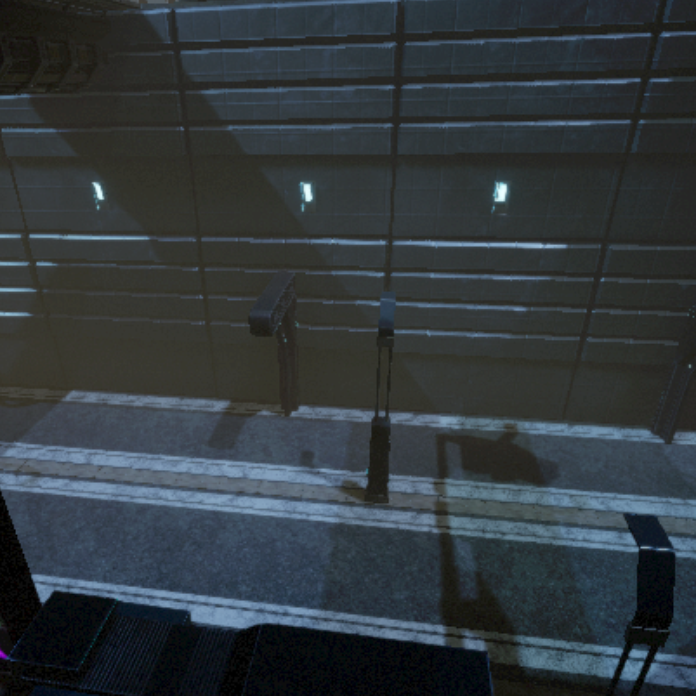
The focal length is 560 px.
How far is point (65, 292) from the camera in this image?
18618 millimetres

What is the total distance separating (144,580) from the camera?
1229 centimetres

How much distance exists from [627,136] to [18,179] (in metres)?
17.8

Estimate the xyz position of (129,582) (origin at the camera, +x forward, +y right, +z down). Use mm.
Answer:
(12220, -5132, 5498)

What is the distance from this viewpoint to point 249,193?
16912mm

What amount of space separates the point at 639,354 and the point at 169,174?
50.2 feet

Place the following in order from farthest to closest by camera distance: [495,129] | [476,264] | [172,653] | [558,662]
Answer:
1. [476,264]
2. [495,129]
3. [558,662]
4. [172,653]

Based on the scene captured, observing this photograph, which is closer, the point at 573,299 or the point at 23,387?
the point at 573,299

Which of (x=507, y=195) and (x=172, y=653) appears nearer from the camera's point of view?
(x=172, y=653)

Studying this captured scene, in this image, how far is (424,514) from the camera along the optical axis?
48.4 feet

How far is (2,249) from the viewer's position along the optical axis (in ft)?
59.5

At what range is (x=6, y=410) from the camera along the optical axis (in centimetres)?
1896

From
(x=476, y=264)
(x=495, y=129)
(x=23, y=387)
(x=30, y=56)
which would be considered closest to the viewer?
(x=30, y=56)

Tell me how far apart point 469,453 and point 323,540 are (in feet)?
19.2

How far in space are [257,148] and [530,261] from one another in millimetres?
8499

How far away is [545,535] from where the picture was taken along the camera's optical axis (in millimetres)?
14177

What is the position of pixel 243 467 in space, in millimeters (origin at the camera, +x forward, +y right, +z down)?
(16323, -3185, 3654)

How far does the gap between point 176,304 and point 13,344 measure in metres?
7.08

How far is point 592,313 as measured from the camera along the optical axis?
1739 cm

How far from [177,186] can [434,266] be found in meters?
8.18

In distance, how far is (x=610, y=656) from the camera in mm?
11122

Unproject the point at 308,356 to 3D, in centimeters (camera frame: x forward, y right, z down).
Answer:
(1900, -144, 36)

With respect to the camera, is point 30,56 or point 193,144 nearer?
point 30,56
